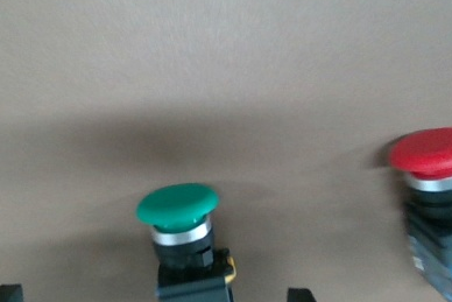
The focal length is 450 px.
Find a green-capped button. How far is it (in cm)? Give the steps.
Position in the image: (175, 209)
Endpoints: (136, 215), (218, 202)
Size in the image = sqrt((218 - 136)^2 + (215 - 202)^2) = 83 px
Physical size ≈ 3.9 cm
Depth = focal length * physical size / size in the image = 450 * 3.9 / 83 = 21.1 cm
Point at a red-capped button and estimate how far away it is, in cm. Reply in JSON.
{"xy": [436, 152], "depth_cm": 20.2}
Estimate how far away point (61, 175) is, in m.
0.229
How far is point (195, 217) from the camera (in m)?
0.208
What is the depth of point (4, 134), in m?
0.225
